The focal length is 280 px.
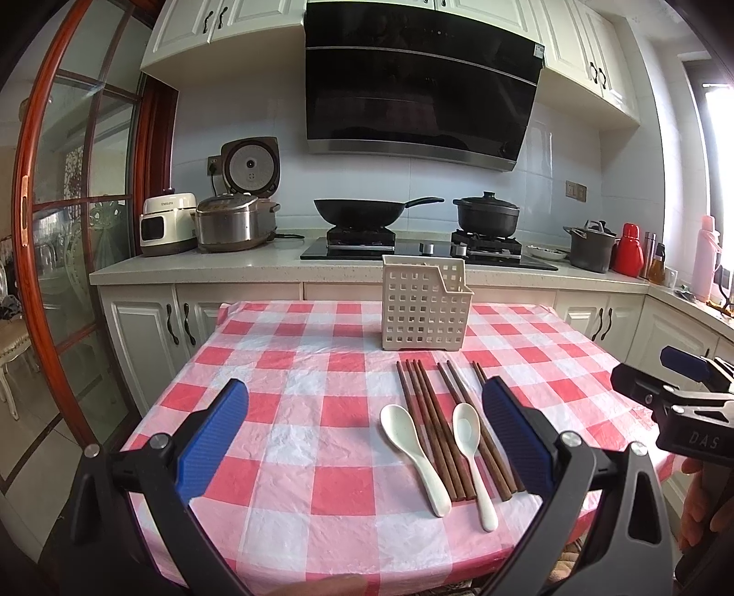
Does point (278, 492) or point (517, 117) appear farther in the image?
point (517, 117)

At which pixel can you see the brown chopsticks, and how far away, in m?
(431, 426), 0.294 m

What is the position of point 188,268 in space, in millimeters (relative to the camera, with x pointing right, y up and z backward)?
(-472, 89, -647)

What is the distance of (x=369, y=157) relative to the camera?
1111 millimetres

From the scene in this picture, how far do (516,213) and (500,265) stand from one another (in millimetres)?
253

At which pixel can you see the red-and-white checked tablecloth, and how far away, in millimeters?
(294, 366), 412 millimeters

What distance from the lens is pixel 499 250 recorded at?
0.911 meters

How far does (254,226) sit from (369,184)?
54.1 cm

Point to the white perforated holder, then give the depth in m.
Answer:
(425, 305), 0.442 m

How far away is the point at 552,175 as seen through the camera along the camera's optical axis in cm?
114.8

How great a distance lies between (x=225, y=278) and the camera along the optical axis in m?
0.649

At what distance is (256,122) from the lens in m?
1.018

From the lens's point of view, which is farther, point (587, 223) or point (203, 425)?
point (587, 223)

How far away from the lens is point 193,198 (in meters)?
0.899

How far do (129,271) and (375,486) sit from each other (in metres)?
0.867

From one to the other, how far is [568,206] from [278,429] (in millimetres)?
1661

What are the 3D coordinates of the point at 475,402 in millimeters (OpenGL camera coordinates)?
(144, -133, -337)

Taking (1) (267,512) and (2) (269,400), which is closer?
(1) (267,512)

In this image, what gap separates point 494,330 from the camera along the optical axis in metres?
0.551

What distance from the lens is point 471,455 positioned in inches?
9.90
